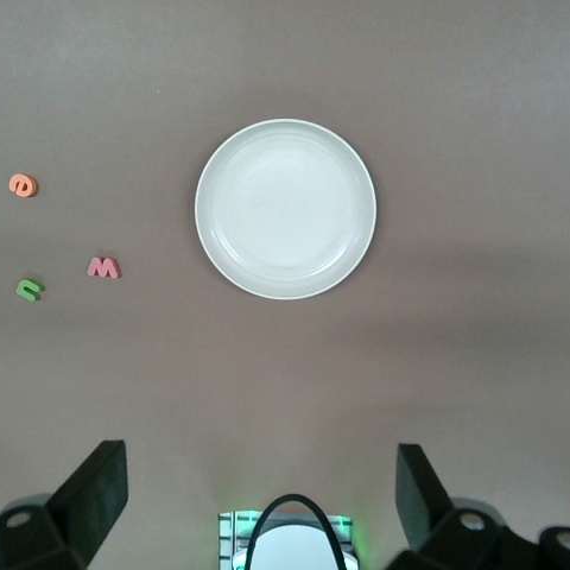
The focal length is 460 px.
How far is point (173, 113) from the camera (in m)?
0.494
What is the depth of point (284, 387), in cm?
60.1
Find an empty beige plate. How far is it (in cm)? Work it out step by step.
Pixel: (285, 208)
Opposite edges: (195, 209), (375, 209)
Span in pixels = 375 - 195 = 180 px
Physical span ≈ 19.8 cm
Distance from the camera = focal length · physical span / span in pixels = 460 · 19.8 / 180 = 50.6 cm
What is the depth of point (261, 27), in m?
0.466
